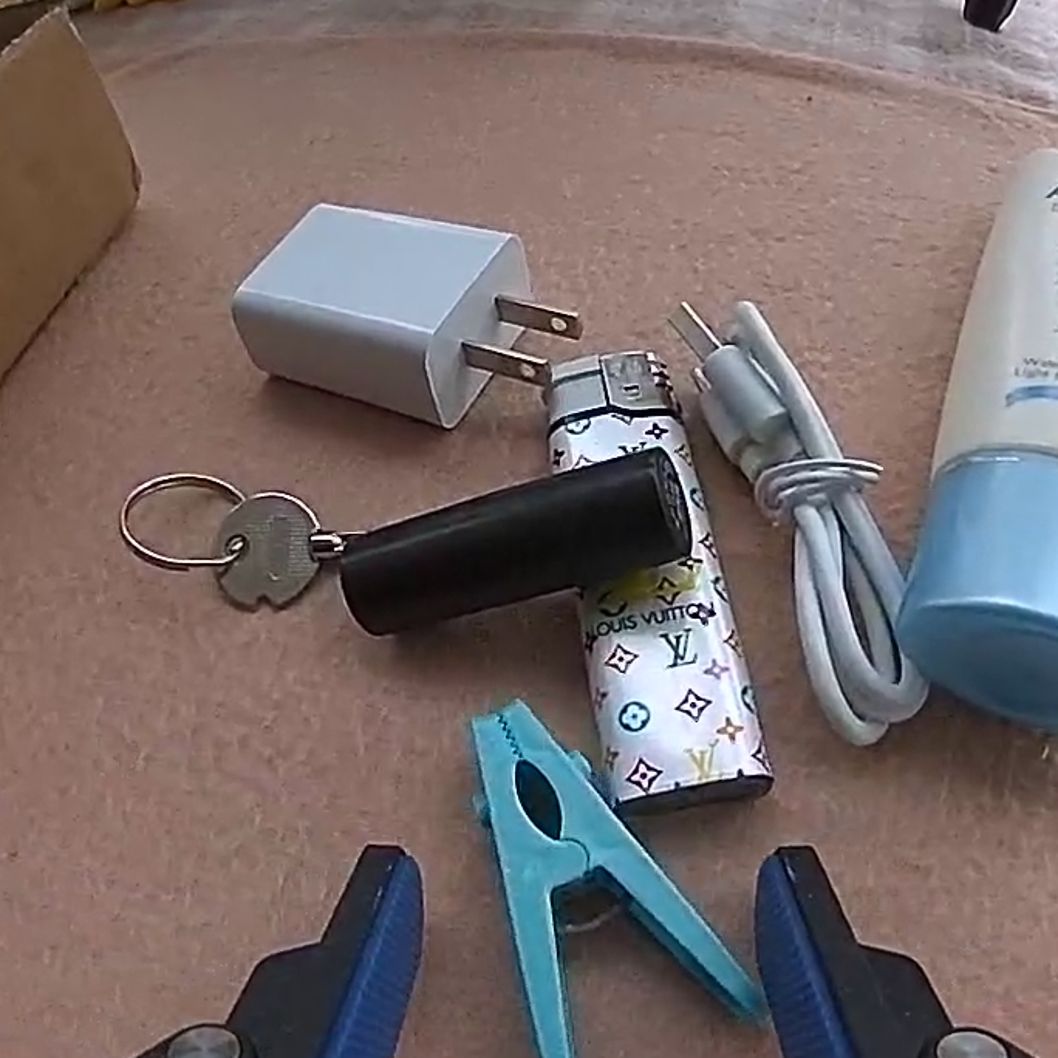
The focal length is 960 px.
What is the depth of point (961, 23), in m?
0.249
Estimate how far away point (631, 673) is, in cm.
13.5
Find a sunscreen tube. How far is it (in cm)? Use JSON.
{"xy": [1057, 537], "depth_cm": 11.9}
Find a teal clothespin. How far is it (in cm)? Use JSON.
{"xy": [559, 837], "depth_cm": 11.9}
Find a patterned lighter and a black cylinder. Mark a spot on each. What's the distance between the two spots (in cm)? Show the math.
Patterned lighter: at (670, 684), depth ≈ 13.3 cm
Black cylinder: at (619, 517), depth ≈ 13.0 cm
Offset in the image plane ≈ 2.4 cm
Depth offset = 13.3 - 13.0 = 0.3 cm
Distance = √(offset in the image plane² + depth offset²) = √(2.4² + 0.3²) = 2.4 cm
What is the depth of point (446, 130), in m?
0.223
